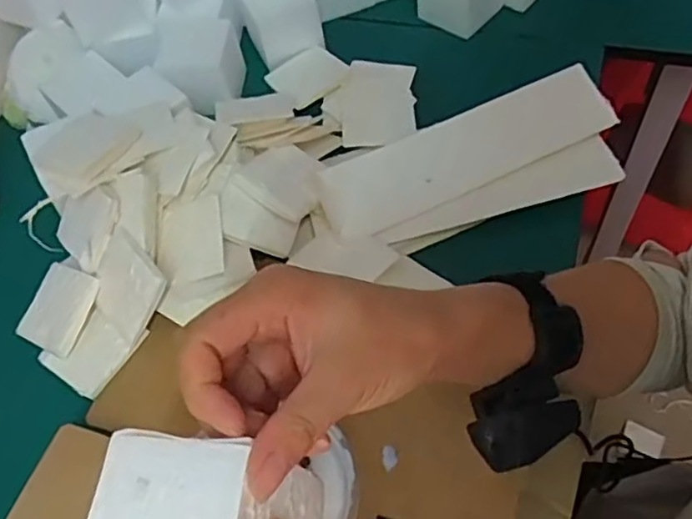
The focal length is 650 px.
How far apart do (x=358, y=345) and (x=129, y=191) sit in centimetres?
32.4

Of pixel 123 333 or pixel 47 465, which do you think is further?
pixel 123 333

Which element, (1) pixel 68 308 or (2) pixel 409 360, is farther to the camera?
(1) pixel 68 308

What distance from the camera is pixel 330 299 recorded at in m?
0.269

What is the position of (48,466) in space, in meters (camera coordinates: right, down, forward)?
(-0.203, 0.142, 0.443)

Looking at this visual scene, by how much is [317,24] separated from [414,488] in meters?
0.458

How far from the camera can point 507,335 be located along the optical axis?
31.4 cm

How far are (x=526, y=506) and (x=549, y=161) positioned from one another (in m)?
0.280

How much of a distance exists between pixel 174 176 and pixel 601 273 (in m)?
0.334

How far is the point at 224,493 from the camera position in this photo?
23.4 centimetres

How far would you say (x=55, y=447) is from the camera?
449 mm

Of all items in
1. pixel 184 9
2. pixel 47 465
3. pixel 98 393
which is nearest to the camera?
pixel 47 465

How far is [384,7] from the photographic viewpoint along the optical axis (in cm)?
69.9

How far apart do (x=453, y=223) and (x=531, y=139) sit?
0.331 feet

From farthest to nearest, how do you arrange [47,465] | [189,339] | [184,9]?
[184,9], [47,465], [189,339]

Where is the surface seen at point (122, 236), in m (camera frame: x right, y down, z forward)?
(-0.177, -0.018, 0.512)

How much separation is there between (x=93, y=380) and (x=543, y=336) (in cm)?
35.2

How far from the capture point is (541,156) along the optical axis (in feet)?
1.804

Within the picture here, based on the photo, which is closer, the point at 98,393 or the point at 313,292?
the point at 313,292

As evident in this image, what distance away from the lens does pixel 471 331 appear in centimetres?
29.2

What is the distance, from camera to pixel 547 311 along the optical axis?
0.333 meters

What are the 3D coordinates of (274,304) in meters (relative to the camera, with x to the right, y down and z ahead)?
(-0.029, 0.019, 0.263)

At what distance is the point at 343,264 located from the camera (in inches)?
21.06
